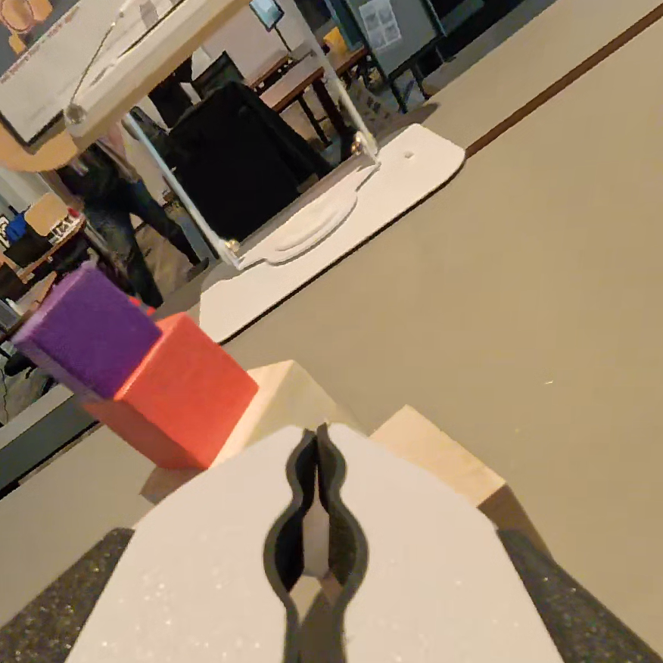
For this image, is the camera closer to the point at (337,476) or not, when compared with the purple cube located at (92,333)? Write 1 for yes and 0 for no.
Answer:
1
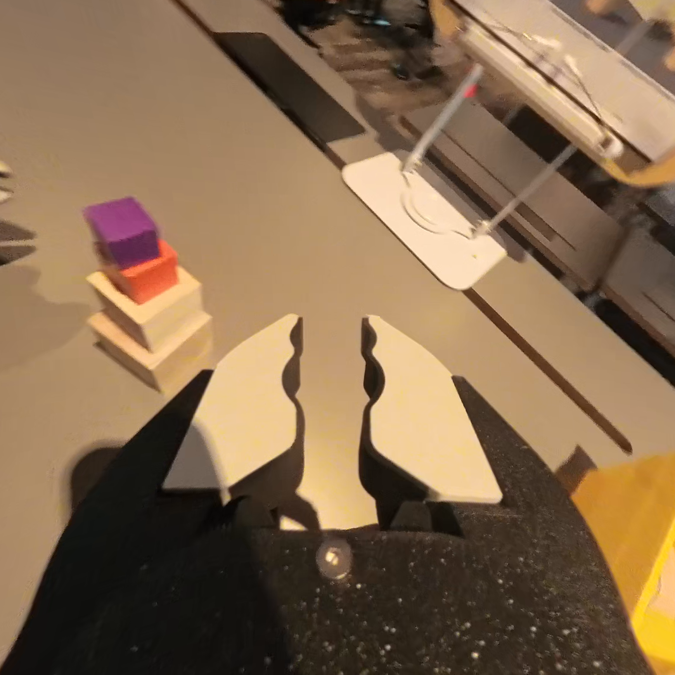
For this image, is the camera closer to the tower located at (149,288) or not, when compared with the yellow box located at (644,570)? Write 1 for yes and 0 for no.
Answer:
1
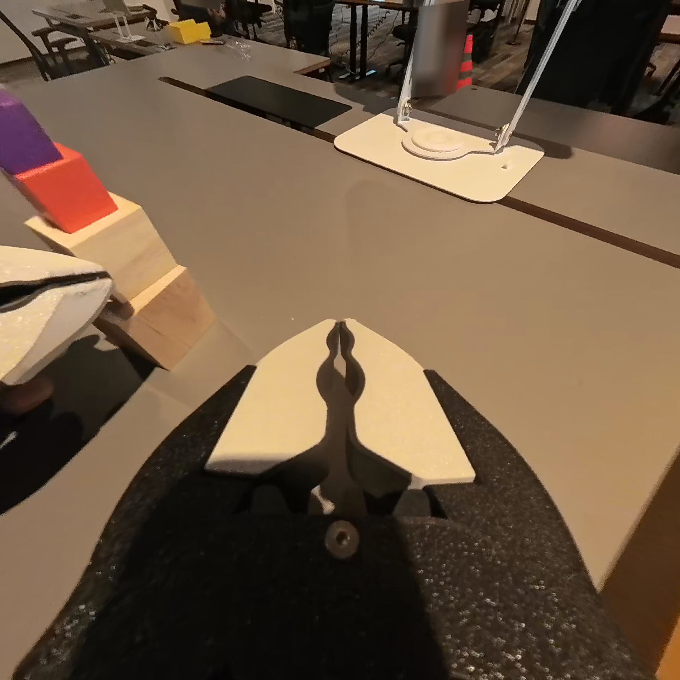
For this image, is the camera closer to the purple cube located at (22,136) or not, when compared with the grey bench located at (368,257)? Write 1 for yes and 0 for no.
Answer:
1
